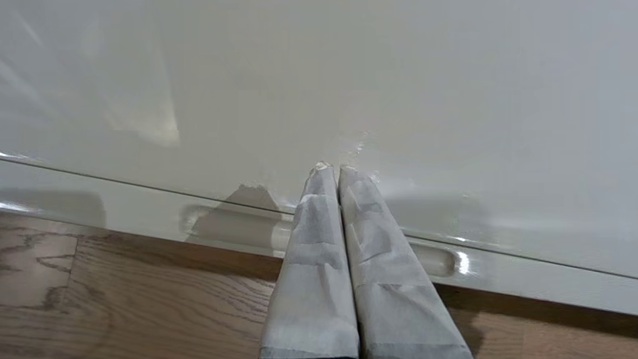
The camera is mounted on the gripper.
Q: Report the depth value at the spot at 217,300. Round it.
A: The camera is 73 centimeters from the spot at 217,300.
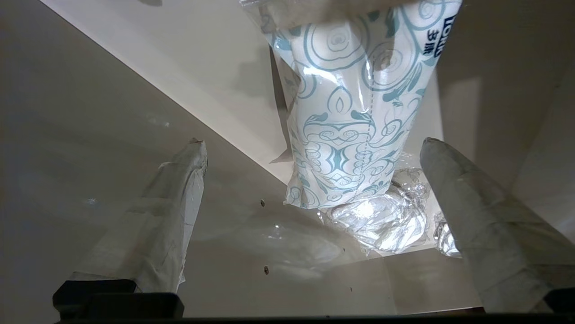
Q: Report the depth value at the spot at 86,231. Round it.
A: The camera is 15 centimeters from the spot at 86,231.
